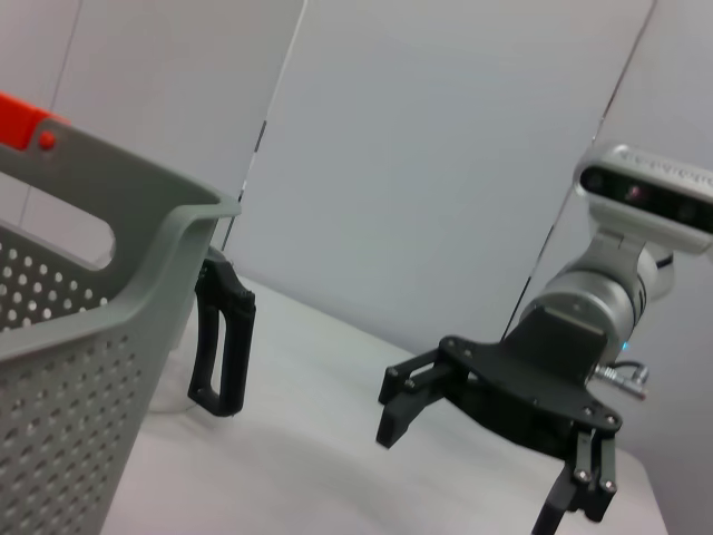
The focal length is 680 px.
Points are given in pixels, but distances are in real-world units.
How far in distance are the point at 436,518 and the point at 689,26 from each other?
0.588 metres

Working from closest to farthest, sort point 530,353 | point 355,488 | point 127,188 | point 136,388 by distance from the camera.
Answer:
point 136,388 → point 127,188 → point 530,353 → point 355,488

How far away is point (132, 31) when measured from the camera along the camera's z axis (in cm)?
58.1

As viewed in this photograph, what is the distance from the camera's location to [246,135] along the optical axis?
2.736ft

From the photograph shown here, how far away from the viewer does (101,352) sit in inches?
9.32

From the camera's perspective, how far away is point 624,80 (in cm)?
75.6

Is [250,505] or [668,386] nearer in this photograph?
[250,505]

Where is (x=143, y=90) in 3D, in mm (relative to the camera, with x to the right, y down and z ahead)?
(-187, -166, 624)

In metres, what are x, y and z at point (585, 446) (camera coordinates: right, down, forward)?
(0.110, 0.081, 0.317)

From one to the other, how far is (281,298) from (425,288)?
0.182 meters

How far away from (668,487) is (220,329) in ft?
1.918

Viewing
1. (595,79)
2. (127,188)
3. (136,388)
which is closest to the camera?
(136,388)

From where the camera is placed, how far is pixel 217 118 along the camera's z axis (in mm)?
759

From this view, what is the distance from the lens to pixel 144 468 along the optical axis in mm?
418

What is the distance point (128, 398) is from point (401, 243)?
0.590 meters

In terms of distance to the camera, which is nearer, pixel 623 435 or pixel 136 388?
pixel 136 388

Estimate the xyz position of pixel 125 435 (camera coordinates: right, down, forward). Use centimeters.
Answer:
(-9.3, 6.8, 28.6)

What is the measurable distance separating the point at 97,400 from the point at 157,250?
0.061m

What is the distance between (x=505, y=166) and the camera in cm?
79.6

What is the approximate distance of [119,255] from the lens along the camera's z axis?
1.083ft

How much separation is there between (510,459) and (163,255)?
48.4 centimetres

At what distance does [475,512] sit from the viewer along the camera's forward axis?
51.4cm

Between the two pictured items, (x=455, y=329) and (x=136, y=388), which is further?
(x=455, y=329)
